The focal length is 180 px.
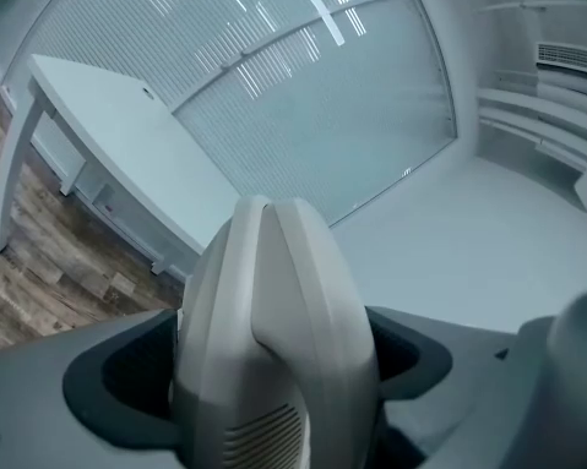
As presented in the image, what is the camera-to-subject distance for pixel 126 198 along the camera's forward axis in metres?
0.271

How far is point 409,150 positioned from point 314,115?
717 millimetres

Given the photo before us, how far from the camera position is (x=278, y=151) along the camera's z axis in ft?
2.856

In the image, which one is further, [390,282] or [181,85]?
[390,282]

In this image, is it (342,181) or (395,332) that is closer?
(395,332)

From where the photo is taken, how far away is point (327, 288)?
71 millimetres

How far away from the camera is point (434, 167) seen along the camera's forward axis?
108.1 cm

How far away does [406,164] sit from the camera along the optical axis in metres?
1.123

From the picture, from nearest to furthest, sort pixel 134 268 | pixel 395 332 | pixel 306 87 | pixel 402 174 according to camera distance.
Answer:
pixel 395 332
pixel 306 87
pixel 134 268
pixel 402 174

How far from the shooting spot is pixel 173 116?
61.0cm

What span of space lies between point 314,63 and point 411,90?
642 millimetres

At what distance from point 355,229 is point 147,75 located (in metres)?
1.357

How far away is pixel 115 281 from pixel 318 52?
1.507 metres

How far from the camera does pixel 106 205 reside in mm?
703

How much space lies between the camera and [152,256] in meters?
0.937

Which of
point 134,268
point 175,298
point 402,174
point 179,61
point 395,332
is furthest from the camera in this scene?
point 402,174

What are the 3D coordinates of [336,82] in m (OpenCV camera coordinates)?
(0.231, -0.743, 0.744)

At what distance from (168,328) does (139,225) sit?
1108 mm

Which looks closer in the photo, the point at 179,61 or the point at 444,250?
the point at 179,61

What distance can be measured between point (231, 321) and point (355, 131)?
1100 mm

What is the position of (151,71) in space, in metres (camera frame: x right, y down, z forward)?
(-0.588, -0.691, 0.475)

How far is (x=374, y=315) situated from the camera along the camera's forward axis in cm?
8.0

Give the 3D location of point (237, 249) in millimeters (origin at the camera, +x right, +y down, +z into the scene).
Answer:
(-26, 7, 84)
